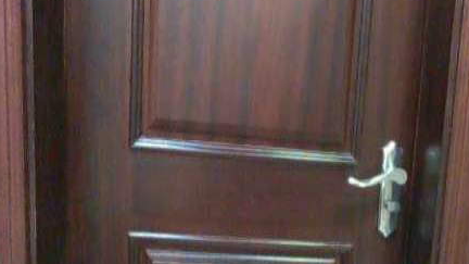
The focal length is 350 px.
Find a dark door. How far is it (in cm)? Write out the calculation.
Pixel: (251, 124)
Opposite edges: (66, 165), (409, 165)
Apparent size = 409 - 66 = 343 px
Actual size: about 66.1 cm
Depth = focal length * actual size / apparent size = 350 * 66.1 / 343 = 67.4 cm
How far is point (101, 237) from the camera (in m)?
0.67
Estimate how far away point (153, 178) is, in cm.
67.0
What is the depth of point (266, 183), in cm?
69.1
